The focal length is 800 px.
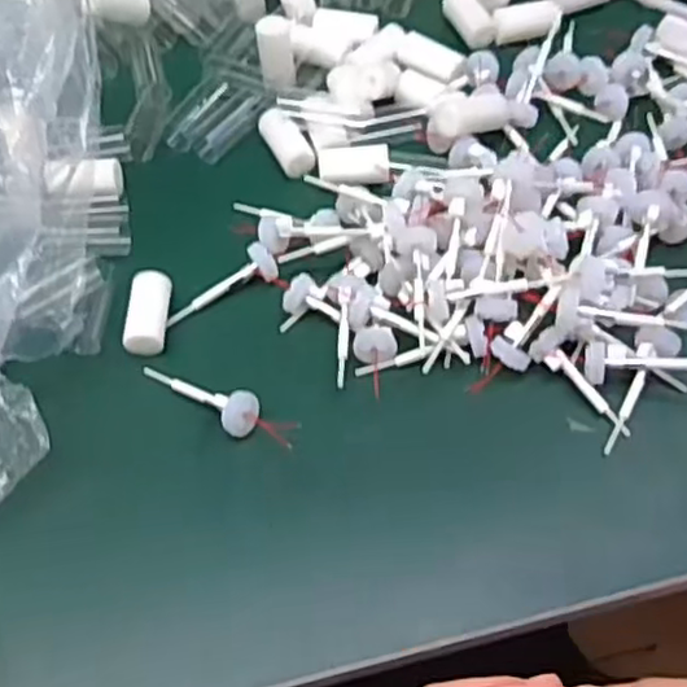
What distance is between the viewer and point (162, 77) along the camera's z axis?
535 millimetres

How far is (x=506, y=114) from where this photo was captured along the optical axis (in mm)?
482

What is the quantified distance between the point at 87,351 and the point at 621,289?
0.892 feet

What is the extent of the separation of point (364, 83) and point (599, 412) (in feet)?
0.79

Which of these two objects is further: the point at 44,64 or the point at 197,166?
the point at 197,166

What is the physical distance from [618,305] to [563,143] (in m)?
0.14

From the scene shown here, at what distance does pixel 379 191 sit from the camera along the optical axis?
466 millimetres

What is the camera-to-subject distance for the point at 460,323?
1.322 ft

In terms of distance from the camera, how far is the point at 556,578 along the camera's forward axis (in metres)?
0.34

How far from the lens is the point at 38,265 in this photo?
15.70 inches

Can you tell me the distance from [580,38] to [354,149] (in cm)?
17.9

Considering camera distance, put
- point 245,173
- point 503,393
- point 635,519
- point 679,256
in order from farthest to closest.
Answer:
1. point 245,173
2. point 679,256
3. point 503,393
4. point 635,519

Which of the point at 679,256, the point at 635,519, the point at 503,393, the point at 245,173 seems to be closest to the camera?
the point at 635,519

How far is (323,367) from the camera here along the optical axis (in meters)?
0.41

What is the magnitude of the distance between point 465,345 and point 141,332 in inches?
6.45

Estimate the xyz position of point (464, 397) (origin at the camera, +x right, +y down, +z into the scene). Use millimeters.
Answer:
(61, 29, 398)

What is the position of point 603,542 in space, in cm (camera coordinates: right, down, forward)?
(11.7, 9.1, 35.1)

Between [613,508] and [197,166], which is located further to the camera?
[197,166]

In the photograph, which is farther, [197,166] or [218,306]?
[197,166]

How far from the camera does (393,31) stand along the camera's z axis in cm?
53.7

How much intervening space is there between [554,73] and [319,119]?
146 mm

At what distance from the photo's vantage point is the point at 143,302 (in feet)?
1.39

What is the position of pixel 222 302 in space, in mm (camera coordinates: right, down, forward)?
(-65, -19, 438)
